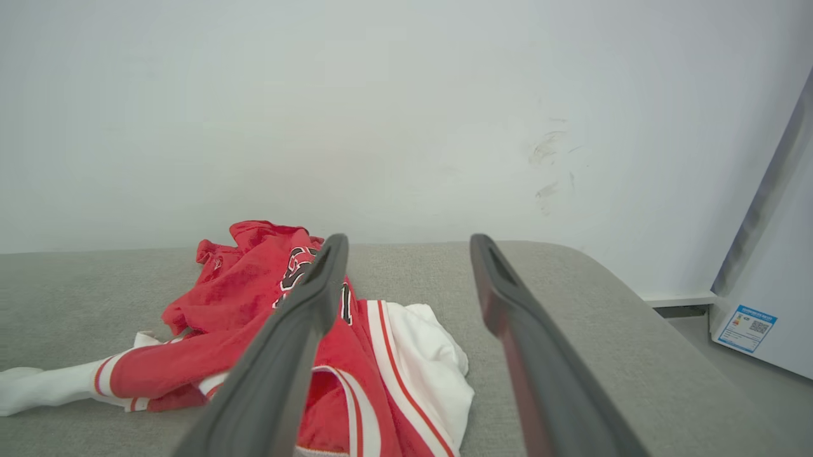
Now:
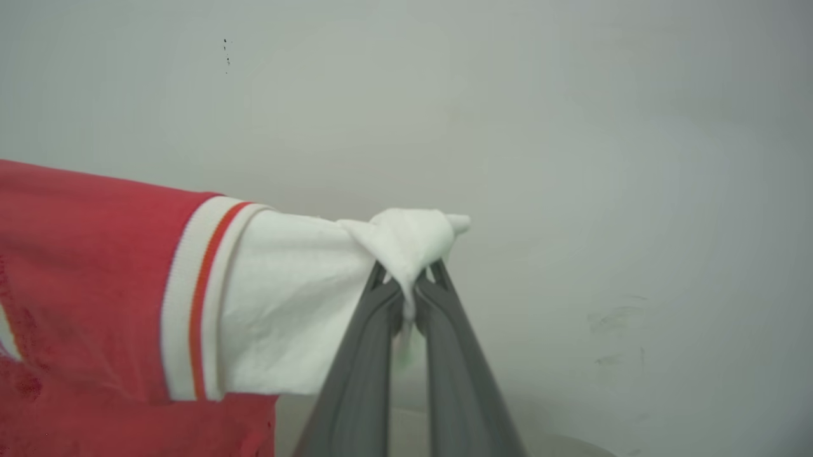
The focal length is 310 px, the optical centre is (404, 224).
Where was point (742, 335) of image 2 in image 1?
[647, 153]
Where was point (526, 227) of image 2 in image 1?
[465, 62]
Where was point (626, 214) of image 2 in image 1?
[543, 42]
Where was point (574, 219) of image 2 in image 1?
[502, 50]
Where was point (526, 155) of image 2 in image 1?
out of view
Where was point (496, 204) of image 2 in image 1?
[436, 40]
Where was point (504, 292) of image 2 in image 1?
[453, 133]
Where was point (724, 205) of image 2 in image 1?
[615, 28]
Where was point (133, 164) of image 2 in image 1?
[69, 38]
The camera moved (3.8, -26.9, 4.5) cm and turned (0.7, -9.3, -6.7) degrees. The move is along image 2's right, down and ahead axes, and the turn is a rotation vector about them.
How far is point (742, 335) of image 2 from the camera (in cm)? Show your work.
In image 1: (647, 153)
Lens distortion: too large to triangulate
Estimated depth ≈ 50.0 cm
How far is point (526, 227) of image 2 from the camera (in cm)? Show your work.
In image 1: (465, 62)
Lens distortion: small
Without the rotation = (465, 62) rotated by (-0.7, 9.3, 6.7) degrees = (538, 70)
Shift in y = 70 − 227 = -157 px
Pixels from centre = 70 − 224 = -154 px
Depth = (focal length × move down − pixels from centre × move ahead) ÷ shift = (310 × (-26.9) − (-154) × 4.5) ÷ (-157) = (-8339 − (-693)) ÷ (-157) = -7646 ÷ (-157) = 48.7 cm
